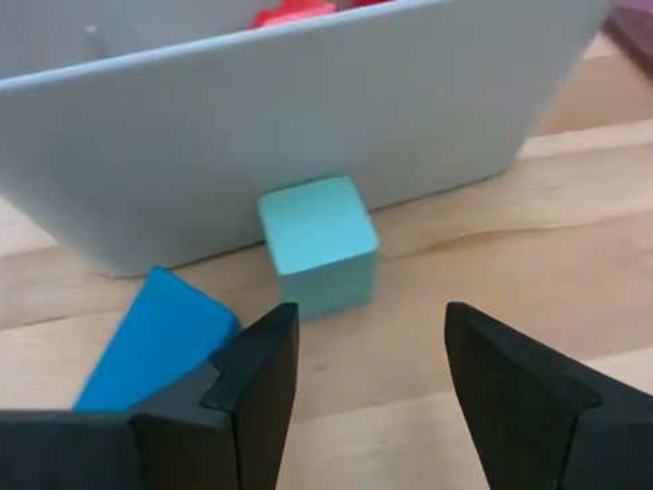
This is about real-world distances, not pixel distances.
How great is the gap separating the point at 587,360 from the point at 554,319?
0.055 ft

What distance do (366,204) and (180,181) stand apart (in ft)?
0.245

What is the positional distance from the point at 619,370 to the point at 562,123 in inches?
4.98

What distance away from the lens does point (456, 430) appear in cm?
13.5

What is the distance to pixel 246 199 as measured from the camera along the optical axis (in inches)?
5.49

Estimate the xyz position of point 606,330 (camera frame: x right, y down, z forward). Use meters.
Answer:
(0.100, 0.030, 0.156)

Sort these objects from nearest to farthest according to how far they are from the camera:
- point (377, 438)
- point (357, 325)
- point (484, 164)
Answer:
1. point (377, 438)
2. point (357, 325)
3. point (484, 164)

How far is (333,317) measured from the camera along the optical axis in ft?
0.508

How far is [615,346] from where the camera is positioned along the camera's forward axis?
15.2 centimetres

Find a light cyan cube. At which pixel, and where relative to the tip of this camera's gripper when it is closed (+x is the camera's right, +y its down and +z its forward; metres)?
(319, 245), offset (-0.012, -0.020, 0.024)

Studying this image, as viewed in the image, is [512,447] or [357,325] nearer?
[512,447]

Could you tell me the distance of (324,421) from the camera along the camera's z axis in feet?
0.443

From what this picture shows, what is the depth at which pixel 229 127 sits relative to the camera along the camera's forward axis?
11.2 centimetres

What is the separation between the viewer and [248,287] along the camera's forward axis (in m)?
0.160

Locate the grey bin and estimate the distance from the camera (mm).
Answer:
[242,124], 112 mm

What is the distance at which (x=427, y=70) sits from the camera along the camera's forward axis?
0.394 ft

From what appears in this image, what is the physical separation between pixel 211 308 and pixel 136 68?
6.7cm

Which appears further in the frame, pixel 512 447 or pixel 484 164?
pixel 484 164

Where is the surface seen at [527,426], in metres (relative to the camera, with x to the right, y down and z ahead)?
(0.030, 0.027, 0.064)

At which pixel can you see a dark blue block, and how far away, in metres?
(161, 342), 0.125 metres
